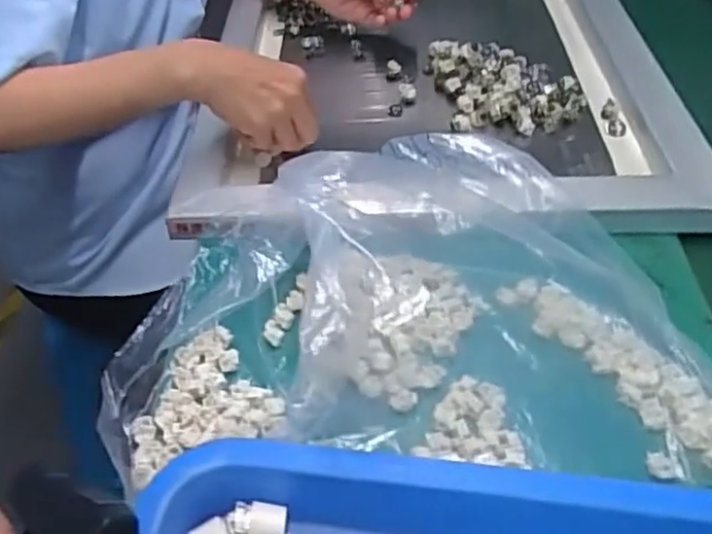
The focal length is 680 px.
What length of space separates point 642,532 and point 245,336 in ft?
0.814

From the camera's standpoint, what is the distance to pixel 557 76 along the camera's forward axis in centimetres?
65.3

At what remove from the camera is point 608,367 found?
1.433 ft

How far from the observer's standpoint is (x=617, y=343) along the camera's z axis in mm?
445

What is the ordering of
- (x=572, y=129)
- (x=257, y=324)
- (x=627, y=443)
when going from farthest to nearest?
(x=572, y=129) → (x=257, y=324) → (x=627, y=443)

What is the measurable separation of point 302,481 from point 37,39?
393 mm

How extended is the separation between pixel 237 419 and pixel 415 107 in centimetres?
35.8

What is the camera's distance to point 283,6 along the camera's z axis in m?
0.799

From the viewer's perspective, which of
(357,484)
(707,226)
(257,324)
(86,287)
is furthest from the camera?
(86,287)

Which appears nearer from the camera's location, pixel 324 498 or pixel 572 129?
pixel 324 498

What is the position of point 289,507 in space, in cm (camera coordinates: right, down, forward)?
(-3.6, 12.7, 36.8)

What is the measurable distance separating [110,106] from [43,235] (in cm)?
24.1

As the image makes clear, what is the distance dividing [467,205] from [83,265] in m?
0.424

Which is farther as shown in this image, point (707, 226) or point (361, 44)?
point (361, 44)

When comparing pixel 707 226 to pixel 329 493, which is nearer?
pixel 329 493

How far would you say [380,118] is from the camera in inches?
25.31

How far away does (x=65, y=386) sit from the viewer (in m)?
0.840

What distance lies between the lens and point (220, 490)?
362 millimetres

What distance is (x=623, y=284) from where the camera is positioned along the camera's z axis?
0.481 metres

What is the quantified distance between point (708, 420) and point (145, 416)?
324mm

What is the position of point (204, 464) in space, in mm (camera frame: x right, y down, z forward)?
(-80, 104, 361)

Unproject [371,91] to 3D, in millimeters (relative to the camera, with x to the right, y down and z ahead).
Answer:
(15, -177, 679)

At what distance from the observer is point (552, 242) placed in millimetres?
504
